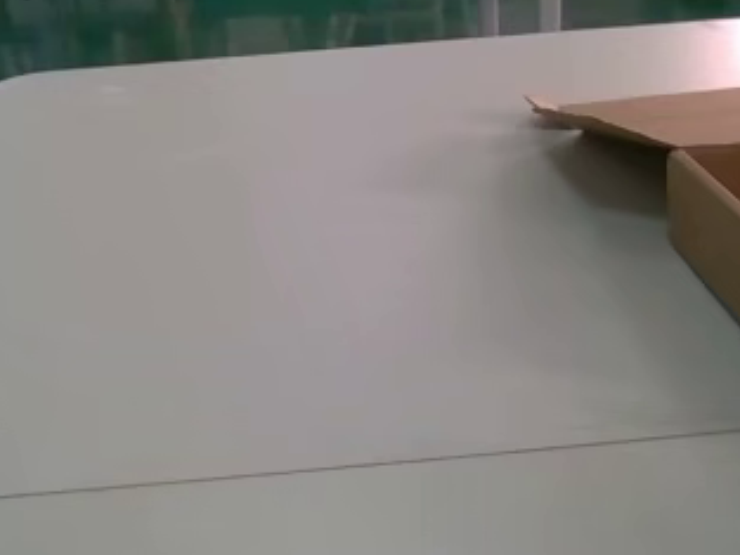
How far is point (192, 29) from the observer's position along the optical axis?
11.311 ft

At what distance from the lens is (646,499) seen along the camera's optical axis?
33.6cm

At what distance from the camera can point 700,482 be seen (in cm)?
34.0

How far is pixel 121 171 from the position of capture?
655mm

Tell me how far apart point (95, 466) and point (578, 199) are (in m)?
0.321

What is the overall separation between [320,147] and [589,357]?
1.011ft

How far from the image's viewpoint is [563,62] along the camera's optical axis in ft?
2.598

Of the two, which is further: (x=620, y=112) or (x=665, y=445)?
(x=620, y=112)

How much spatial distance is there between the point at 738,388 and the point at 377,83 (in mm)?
465

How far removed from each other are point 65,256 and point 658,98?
0.388m

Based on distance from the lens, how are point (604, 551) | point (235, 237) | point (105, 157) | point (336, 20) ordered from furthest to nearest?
point (336, 20)
point (105, 157)
point (235, 237)
point (604, 551)

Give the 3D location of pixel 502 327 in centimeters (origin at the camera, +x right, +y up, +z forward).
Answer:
(6.4, -2.4, 44.5)

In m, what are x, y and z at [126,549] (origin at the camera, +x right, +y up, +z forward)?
(-0.088, -0.099, 0.339)

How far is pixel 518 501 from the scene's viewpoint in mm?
341

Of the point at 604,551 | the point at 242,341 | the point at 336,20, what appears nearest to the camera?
the point at 604,551

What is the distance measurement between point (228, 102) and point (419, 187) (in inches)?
9.37

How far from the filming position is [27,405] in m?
0.423

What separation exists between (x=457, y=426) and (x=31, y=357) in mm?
216

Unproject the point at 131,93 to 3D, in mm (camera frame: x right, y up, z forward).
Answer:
(-206, 159, 807)

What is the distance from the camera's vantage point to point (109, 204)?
1.993ft

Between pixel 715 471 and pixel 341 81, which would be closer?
pixel 715 471

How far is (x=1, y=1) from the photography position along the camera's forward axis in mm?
4001
